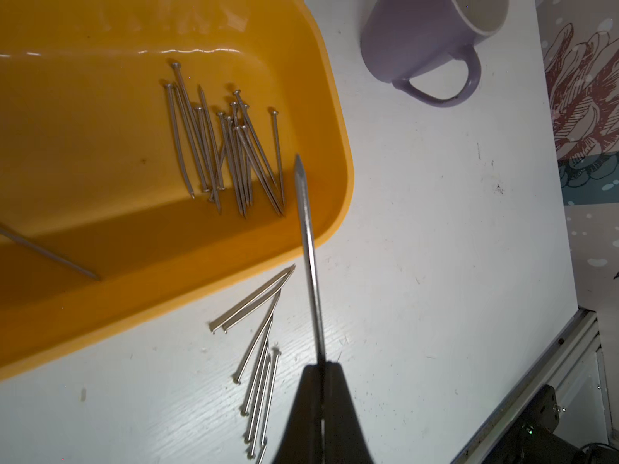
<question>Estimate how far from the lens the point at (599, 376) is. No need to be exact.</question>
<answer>0.51 meters</answer>
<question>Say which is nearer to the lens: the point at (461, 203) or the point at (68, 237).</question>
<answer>The point at (68, 237)</answer>
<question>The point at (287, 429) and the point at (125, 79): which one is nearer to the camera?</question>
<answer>The point at (287, 429)</answer>
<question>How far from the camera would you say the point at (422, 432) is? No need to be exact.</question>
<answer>0.30 meters</answer>
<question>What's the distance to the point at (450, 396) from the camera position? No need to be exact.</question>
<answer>0.32 meters</answer>
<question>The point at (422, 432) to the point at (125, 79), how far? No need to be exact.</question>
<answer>0.43 meters</answer>
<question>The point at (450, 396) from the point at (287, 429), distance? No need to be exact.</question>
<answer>0.35 meters</answer>
